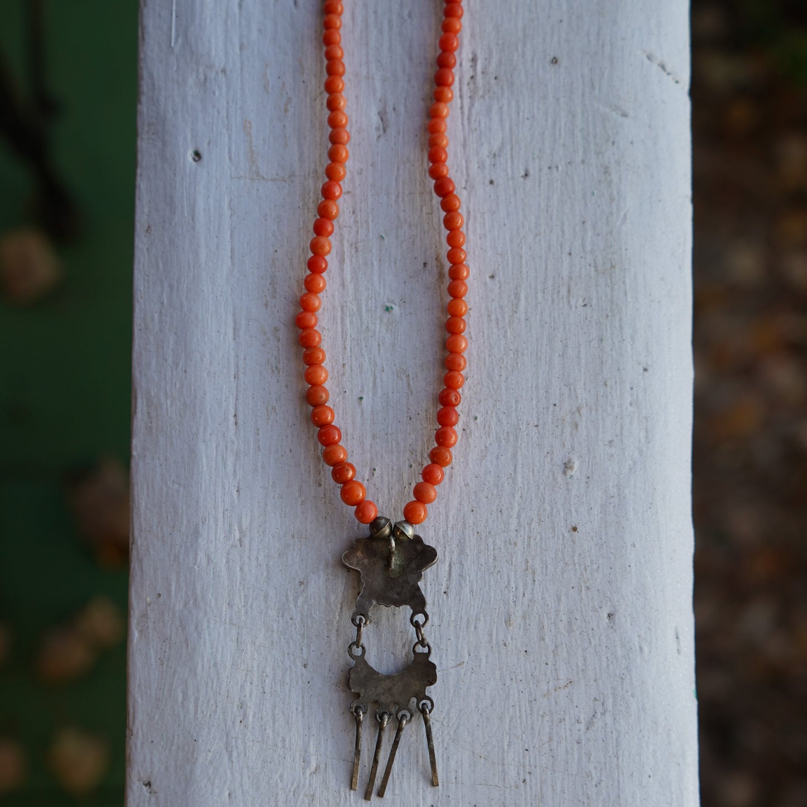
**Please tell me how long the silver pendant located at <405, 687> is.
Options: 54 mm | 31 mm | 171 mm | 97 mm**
54 mm

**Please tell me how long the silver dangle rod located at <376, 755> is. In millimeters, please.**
18 mm.

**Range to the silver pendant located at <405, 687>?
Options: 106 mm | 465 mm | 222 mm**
222 mm

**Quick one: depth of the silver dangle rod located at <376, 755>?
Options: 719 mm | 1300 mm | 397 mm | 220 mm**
220 mm

